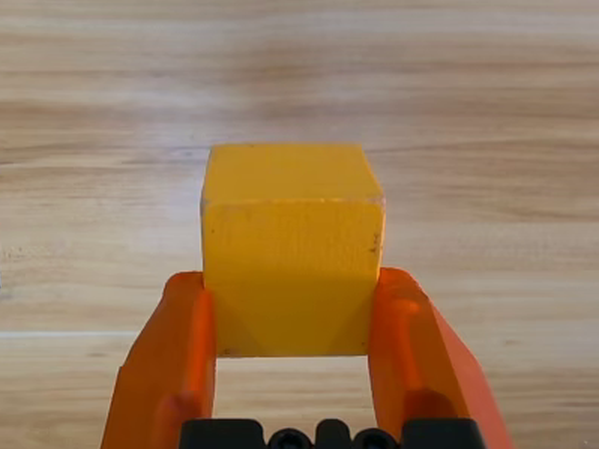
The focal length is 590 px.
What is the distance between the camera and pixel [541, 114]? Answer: approximately 0.291 meters
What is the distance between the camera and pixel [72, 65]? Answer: approximately 0.269 meters
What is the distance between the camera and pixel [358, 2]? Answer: approximately 0.268 meters
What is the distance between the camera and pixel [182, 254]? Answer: approximately 0.304 meters
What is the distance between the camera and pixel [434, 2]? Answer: approximately 0.270 meters
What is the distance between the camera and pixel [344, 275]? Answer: approximately 0.133 meters
